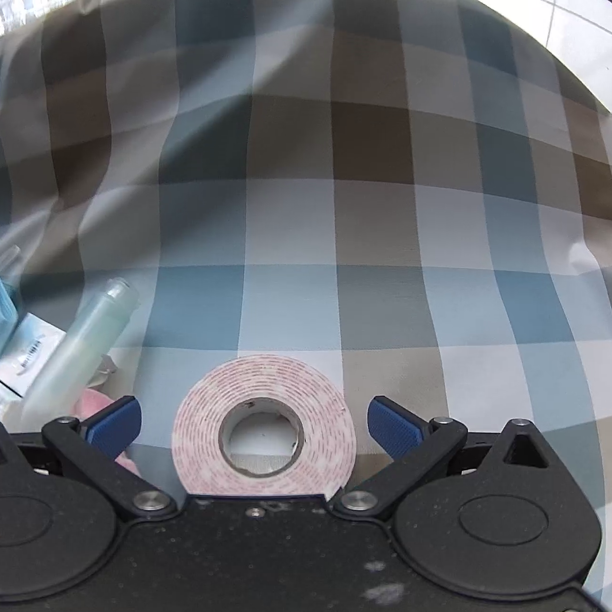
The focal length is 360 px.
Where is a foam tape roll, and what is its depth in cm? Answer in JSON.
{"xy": [320, 465], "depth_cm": 15.4}
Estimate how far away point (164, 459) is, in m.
0.177
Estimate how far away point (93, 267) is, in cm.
24.1
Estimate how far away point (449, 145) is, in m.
0.222
